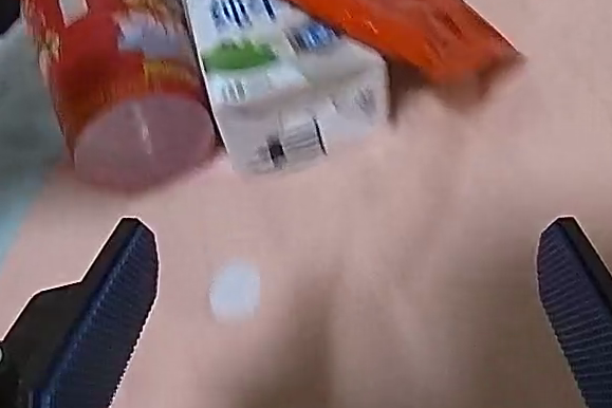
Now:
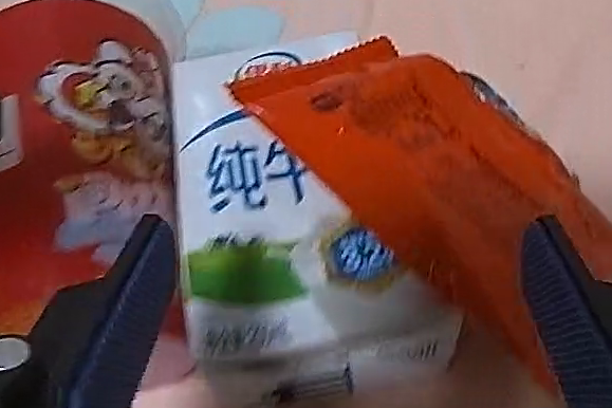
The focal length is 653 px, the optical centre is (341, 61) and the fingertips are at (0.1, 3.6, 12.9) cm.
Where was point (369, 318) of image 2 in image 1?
[325, 69]
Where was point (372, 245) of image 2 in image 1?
[322, 31]
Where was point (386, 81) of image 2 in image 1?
out of view
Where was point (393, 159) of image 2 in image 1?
out of view
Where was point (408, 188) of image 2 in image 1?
out of view
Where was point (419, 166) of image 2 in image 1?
out of view
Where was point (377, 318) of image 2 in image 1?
[331, 69]
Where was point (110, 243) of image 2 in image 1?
[152, 47]
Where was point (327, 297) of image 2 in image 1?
[296, 61]
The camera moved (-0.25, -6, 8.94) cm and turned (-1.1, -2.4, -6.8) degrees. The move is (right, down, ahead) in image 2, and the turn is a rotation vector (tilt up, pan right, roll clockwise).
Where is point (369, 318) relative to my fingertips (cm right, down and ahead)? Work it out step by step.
Same point in image 1: (325, 69)
Lens distortion: large, but it has little effect on this depth
Without the rotation = (325, 69) rotated by (1.1, 2.4, 6.8) degrees = (352, 56)
Shift in y = 56 − 318 = -262 px
Pixels from centre = 56 − 61 = -5 px
Depth = (focal length × move down − pixels from centre × move ahead) ÷ shift = (653 × (-6) − (-5) × 8.94) ÷ (-262) = (-3918 − (-44.7)) ÷ (-262) = -3873.3 ÷ (-262) = 14.8 cm
Right of the camera ≈ 0.7 cm
Down from the camera ≈ 6.2 cm
From the fingertips = (right, down, depth) − fingertips = (0.7, 6.2, 14.8) − (0.1, 3.6, 12.9) = (0.6, 2.6, 1.9) cm
Would closing now pinch that exact spot? no
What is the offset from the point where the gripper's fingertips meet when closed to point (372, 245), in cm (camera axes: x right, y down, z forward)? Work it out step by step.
Same point in image 1: (322, 31)
Lens distortion: small
Without the rotation = (322, 31) rotated by (1.1, 2.4, 6.8) degrees = (354, 18)
Shift in y = 18 − 245 = -227 px
Pixels from centre = 18 − 61 = -43 px
Depth = (focal length × move down − pixels from centre × move ahead) ÷ shift = (653 × (-6) − (-43) × 8.94) ÷ (-227) = (-3918 − (-384.42)) ÷ (-227) = -3533.58 ÷ (-227) = 15.6 cm
Right of the camera = (x − centre x) × depth ÷ focal length = (372 − 341) × 15.6 ÷ 653 = 0.7 cm
Down from the camera = (y − centre y) × depth ÷ focal length = (245 − 61) × 15.6 ÷ 653 = 4.4 cm
From the fingertips = (right, down, depth) − fingertips = (0.7, 4.4, 15.6) − (0.1, 3.6, 12.9) = (0.6, 0.8, 2.7) cm
Would closing now pinch that exact spot? no
